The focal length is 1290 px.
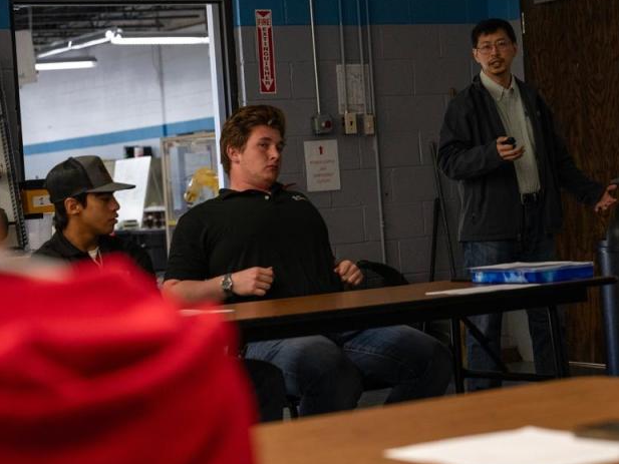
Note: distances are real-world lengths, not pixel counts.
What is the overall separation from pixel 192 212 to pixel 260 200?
0.23 m

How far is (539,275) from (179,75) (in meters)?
11.3

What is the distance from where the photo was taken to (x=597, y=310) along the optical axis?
22.2 feet

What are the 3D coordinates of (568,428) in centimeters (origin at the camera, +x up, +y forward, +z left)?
(-26, 171, -34)

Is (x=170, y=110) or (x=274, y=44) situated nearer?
(x=274, y=44)

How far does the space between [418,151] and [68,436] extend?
6483 millimetres

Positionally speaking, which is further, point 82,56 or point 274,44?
point 82,56

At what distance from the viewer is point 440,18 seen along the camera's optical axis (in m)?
7.29

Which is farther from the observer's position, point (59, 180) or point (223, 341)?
point (59, 180)

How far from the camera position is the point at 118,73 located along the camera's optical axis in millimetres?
15408

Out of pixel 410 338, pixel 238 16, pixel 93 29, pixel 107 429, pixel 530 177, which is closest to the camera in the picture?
pixel 107 429

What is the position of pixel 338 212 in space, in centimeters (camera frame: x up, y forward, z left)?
(10, 699, -16)

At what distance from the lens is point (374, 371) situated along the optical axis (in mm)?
3903

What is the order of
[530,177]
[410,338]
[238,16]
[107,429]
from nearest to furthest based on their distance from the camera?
[107,429]
[410,338]
[530,177]
[238,16]

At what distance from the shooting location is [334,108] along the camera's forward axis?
7.00m

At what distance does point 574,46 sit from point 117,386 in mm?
6244

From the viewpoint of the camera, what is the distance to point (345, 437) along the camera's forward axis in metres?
1.76

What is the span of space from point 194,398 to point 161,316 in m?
0.06

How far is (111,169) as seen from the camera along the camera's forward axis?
14.1 m

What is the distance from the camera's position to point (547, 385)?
6.76 ft

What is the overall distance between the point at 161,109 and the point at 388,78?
804 centimetres

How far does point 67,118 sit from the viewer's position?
16008 millimetres

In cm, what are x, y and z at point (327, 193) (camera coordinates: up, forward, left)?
(21, 697, -10)
